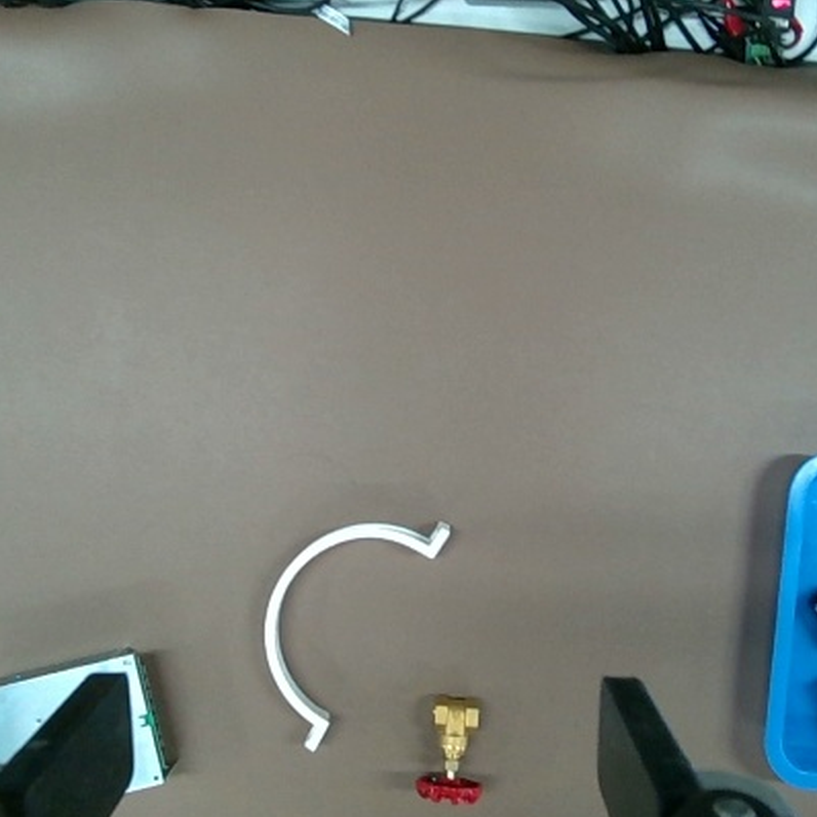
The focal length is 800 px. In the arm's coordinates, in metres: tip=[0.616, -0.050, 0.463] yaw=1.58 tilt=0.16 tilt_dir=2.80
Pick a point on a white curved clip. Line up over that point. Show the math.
White curved clip: at (364, 532)
Spot straight below the gripper: (371, 537)
Error right in the picture ≈ -0.005 m
Error up in the picture ≈ 0.004 m
Picture right, in the arm's axes = (cos(yaw), sin(yaw)) = (cos(1.58), sin(1.58)) = (-0.009, 1.000)
Picture up, in the arm's axes = (-sin(yaw), cos(yaw)) = (-1.000, -0.009)
Move = error right * picture right + error up * picture up = -0.005 * (-0.009, 1.000) + 0.004 * (-1.000, -0.009) = (-0.004, -0.005) m
Goal = tip + move = (0.616, -0.050) + (-0.004, -0.005) = (0.612, -0.055) m
Distance to move = sqrt((-0.004)^2 + (-0.005)^2) = 0.006 m
Lined up before moving (within 0.02 m)? 0.006 < 0.02, so yes
